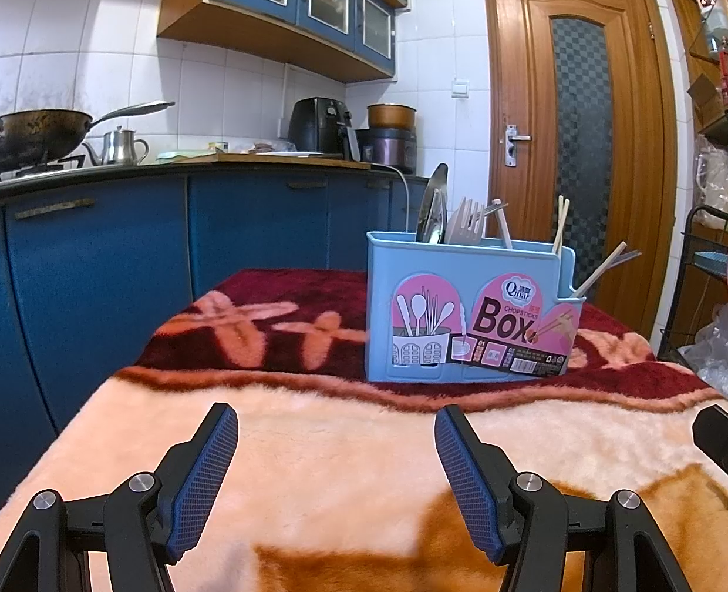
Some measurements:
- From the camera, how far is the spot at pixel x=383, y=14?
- approx. 139.0 cm
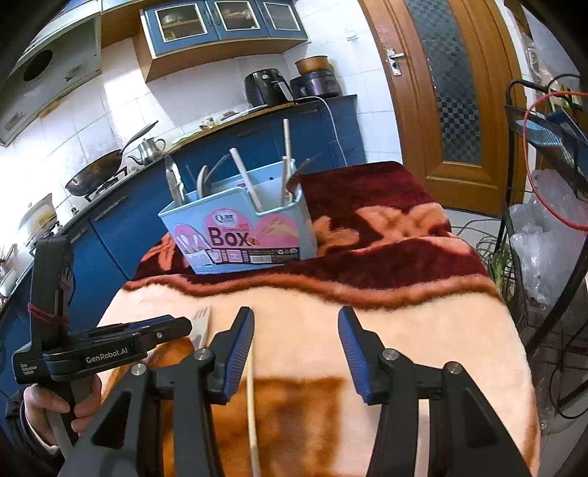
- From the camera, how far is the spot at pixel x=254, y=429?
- approx. 12.2 cm
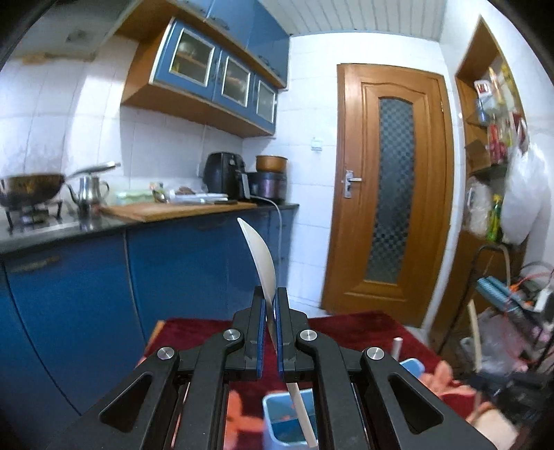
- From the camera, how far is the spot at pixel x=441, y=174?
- approx. 105.1 cm
